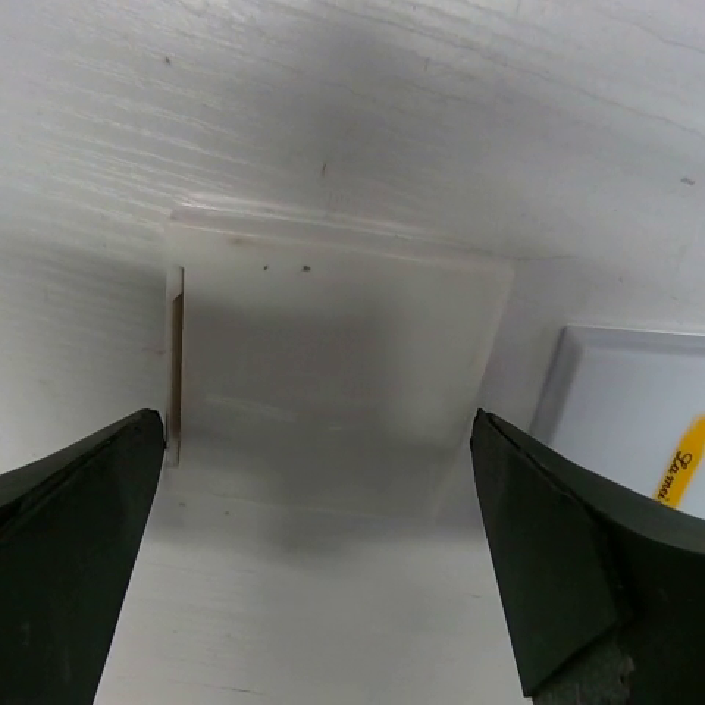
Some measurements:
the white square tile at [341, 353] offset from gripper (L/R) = Right: 6 mm.
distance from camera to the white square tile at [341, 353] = 137 mm.
